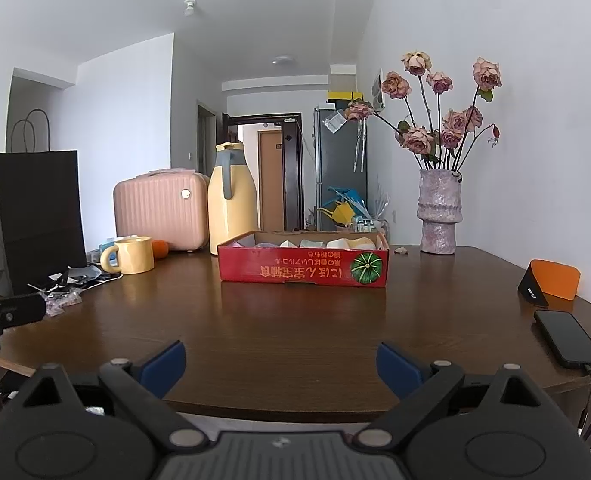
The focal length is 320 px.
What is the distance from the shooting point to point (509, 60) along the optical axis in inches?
25.35

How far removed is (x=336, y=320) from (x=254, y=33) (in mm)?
3585

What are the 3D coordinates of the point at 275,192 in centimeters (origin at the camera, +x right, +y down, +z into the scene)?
(-34.1, -81.3, 543.9)

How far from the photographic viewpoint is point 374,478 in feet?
0.147

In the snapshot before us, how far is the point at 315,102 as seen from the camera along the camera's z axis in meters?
4.875

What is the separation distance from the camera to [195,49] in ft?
10.723

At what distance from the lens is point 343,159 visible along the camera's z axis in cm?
340.0

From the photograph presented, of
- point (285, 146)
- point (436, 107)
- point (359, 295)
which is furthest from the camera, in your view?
point (285, 146)

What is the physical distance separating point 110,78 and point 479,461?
3.997 m

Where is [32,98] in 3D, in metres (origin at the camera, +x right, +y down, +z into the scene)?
(-3.446, -2.015, 2.884)

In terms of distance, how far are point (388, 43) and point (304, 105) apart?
3.070m

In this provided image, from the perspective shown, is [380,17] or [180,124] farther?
[180,124]

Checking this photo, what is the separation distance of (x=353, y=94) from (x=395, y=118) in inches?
61.26

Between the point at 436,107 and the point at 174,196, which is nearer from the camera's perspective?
the point at 174,196

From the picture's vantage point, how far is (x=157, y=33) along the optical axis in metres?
2.689

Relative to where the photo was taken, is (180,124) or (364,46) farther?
(180,124)

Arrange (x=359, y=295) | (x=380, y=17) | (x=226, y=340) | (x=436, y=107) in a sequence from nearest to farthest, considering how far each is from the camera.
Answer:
1. (x=226, y=340)
2. (x=359, y=295)
3. (x=436, y=107)
4. (x=380, y=17)

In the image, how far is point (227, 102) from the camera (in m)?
4.936

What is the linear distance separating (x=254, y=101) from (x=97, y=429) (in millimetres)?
5448

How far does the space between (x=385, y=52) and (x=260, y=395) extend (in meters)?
2.550

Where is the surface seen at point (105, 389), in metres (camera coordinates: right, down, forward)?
(-0.055, 0.042, 0.073)

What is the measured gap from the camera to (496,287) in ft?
1.807

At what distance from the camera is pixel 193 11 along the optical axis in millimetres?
2262
